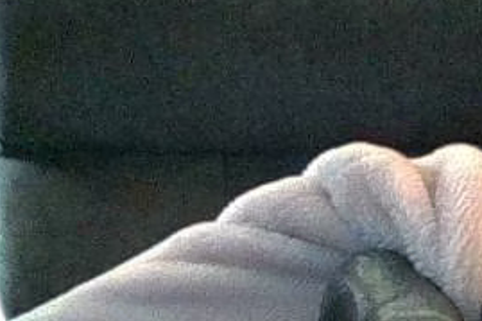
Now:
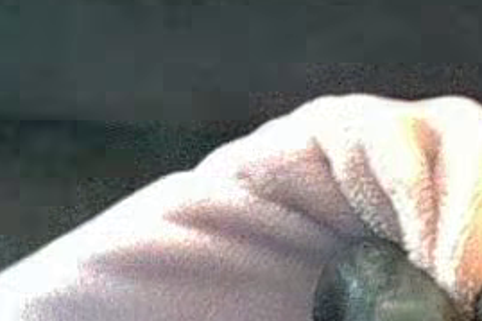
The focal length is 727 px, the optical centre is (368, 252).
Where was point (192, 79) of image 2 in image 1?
[314, 115]
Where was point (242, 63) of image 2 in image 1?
[352, 100]
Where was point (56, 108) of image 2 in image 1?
[203, 146]
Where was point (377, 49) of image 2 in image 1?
[452, 82]
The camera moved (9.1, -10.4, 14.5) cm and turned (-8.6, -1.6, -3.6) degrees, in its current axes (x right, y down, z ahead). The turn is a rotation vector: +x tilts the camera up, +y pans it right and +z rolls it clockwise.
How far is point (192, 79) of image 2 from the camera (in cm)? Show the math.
In image 1: (314, 115)
Lens distortion: small
Without the rotation = (314, 115) rotated by (8.6, 1.6, 3.6) degrees = (345, -4)
Parallax in x = 345 − 192 = 153 px
Pixels from centre = 345 − 368 = -23 px
Depth = (focal length × move right − pixels from centre × move ahead) / parallax = (727 × 9.1 − (-23) × 14.5) / 153 = (6615.7 − (-333.5)) / 153 = 6949.2 / 153 = 45.4 cm
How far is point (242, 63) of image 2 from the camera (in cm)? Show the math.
In image 1: (352, 100)
Lens distortion: small
Without the rotation = (352, 100) rotated by (8.6, 1.6, 3.6) degrees = (386, -19)
Parallax in x = 386 − 242 = 144 px
Pixels from centre = 386 − 368 = 18 px
Depth = (focal length × move right − pixels from centre × move ahead) / parallax = (727 × 9.1 − 18 × 14.5) / 144 = (6615.7 − 261) / 144 = 6354.7 / 144 = 44.1 cm
